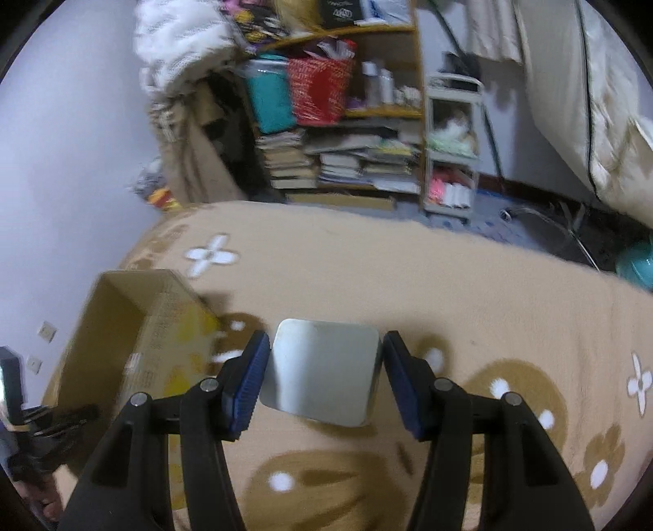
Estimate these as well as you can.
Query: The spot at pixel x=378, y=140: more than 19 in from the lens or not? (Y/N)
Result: Y
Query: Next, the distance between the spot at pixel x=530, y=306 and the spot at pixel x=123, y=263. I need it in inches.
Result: 30.5 in
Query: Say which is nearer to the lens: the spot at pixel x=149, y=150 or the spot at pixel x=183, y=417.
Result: the spot at pixel x=183, y=417
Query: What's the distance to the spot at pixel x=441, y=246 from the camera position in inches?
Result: 12.4 in
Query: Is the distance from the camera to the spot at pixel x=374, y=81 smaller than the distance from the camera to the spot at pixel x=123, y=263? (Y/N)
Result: N
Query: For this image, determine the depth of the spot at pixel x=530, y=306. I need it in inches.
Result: 9.0 in
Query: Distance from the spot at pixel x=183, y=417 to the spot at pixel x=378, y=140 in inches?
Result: 39.8 in
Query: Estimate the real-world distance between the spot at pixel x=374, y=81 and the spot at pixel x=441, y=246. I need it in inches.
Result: 30.2 in
